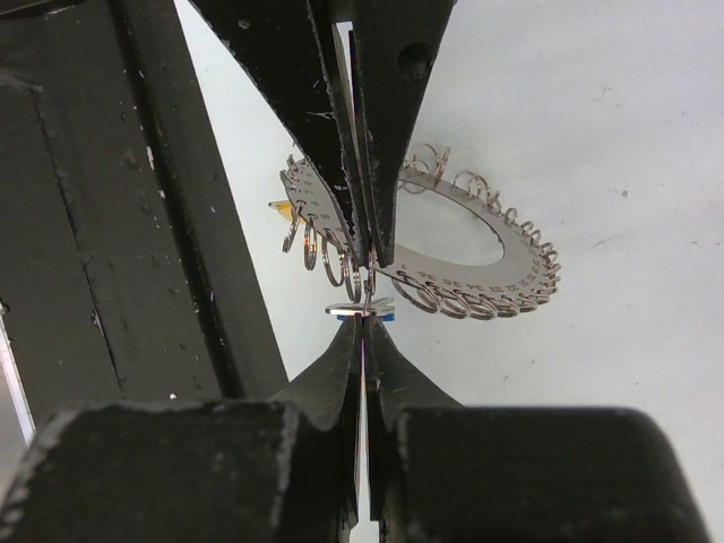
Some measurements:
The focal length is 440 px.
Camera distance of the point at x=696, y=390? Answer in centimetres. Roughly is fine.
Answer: 29
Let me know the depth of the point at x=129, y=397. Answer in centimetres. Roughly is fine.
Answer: 28
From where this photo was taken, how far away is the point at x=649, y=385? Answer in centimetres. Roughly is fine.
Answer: 29
